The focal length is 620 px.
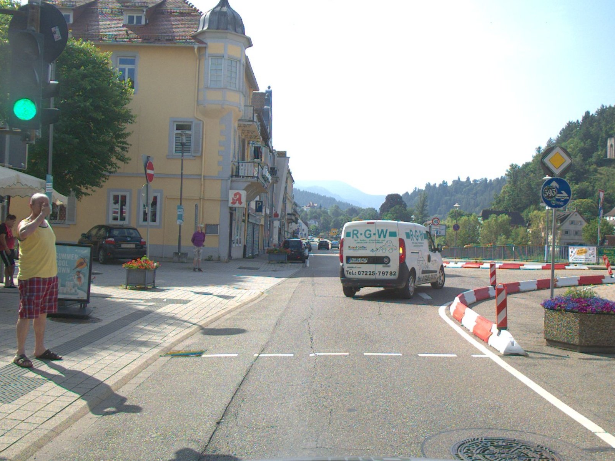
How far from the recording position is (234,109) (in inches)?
1244

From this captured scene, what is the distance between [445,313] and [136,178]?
76.4ft

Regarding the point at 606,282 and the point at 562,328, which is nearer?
the point at 562,328

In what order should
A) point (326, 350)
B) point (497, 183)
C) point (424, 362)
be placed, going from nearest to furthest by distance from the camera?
1. point (424, 362)
2. point (326, 350)
3. point (497, 183)

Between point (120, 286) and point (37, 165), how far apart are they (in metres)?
10.1

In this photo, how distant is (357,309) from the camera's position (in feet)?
41.6

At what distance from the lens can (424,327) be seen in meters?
10.2

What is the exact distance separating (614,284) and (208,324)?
12.4 m

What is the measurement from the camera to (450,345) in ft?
28.3

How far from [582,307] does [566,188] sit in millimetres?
4082

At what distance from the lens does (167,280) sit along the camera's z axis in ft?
65.1

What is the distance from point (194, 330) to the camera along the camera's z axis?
32.9ft

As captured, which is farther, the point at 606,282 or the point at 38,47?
the point at 606,282

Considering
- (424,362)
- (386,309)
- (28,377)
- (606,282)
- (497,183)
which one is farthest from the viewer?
(606,282)

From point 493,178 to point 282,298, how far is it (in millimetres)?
7403

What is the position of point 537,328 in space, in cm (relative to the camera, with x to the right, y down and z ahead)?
(391, 159, 1046)

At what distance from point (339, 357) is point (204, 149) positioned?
25121 mm

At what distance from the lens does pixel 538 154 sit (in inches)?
476

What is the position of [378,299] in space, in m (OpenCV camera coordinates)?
(1.66, 1.55, 14.61)

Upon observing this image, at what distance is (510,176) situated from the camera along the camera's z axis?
8818mm

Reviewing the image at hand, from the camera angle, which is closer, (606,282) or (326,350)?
(326,350)

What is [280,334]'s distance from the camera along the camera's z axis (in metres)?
9.60

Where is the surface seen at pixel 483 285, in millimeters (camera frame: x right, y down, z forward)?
(5295, 1571, 18545)
